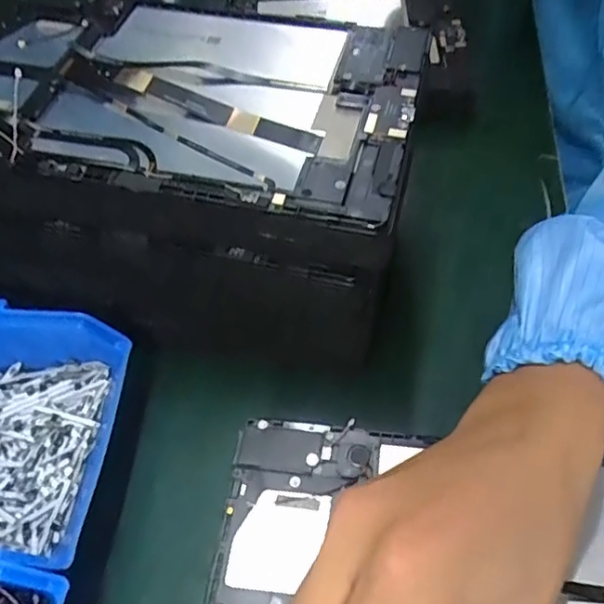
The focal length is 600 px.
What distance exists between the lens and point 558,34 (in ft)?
1.908

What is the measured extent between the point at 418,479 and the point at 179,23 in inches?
11.25

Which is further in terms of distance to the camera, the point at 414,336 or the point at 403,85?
the point at 414,336

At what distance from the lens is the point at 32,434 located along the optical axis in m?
0.332

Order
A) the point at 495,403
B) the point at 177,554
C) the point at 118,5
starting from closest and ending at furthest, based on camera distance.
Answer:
1. the point at 495,403
2. the point at 177,554
3. the point at 118,5

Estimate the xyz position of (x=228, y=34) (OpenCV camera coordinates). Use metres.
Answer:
(-0.040, -0.147, 0.339)

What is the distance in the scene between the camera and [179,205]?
0.272m

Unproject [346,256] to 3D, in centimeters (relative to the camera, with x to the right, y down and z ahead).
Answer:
(2.0, -2.1, 27.2)

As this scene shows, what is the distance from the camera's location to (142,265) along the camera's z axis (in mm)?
306

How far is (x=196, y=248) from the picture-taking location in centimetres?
28.7

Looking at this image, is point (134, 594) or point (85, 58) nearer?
point (134, 594)

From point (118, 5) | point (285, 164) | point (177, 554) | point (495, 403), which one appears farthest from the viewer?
point (118, 5)

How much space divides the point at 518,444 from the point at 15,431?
263mm

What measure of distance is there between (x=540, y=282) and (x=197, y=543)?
214mm

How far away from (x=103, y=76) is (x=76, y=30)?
0.170ft

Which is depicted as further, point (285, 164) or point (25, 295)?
point (25, 295)

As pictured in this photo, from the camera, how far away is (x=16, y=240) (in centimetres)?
32.2

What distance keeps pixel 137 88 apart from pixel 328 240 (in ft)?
0.420

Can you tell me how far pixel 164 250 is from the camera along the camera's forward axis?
11.58 inches

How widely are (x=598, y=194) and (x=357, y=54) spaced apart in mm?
162

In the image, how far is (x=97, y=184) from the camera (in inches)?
10.90

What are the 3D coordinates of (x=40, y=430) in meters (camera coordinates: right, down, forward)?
(-0.140, 0.070, 0.332)

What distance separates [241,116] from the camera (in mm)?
301
